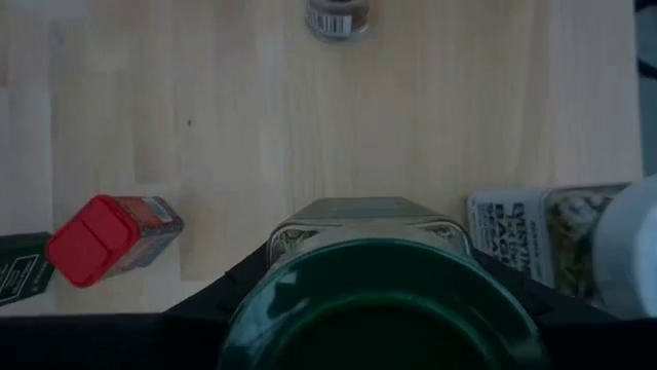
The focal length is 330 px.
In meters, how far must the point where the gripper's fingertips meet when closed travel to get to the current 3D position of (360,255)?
0.06

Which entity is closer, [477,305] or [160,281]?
[477,305]

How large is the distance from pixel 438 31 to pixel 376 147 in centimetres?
7.4

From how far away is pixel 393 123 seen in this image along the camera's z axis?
18.2cm

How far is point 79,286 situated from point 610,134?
365 millimetres

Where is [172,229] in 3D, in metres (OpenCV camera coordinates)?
(-0.149, 0.042, 0.313)

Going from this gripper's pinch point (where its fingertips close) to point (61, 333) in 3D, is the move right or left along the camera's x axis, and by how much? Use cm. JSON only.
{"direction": "left", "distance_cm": 4.0}

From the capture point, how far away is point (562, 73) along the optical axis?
0.594ft

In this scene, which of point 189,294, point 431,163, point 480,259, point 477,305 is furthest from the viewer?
point 189,294

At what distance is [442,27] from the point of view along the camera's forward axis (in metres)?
0.18

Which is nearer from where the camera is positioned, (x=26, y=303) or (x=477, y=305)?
(x=477, y=305)

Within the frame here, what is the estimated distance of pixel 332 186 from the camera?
18.2 centimetres

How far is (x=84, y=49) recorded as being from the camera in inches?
13.41

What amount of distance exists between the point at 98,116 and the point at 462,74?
1.140 feet

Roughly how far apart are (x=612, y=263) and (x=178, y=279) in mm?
341

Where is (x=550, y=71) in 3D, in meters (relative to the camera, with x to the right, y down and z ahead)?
(0.121, -0.063, 0.181)

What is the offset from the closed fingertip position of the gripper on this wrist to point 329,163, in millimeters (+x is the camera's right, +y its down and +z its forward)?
(-11, -30, 73)

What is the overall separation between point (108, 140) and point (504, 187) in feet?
1.18

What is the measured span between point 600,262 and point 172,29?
15.28 inches

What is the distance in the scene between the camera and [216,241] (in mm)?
330

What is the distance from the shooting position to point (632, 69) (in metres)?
0.18

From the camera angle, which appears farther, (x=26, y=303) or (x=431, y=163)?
(x=26, y=303)

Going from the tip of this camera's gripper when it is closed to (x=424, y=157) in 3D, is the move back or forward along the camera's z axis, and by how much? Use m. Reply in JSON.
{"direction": "forward", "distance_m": 0.072}

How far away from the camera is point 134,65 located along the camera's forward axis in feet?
1.11

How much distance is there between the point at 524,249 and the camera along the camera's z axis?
4.62 inches

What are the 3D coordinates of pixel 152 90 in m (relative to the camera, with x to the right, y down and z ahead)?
(-0.182, -0.096, 0.337)

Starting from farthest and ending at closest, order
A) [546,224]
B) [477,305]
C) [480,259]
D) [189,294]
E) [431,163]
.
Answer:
[189,294], [431,163], [546,224], [480,259], [477,305]
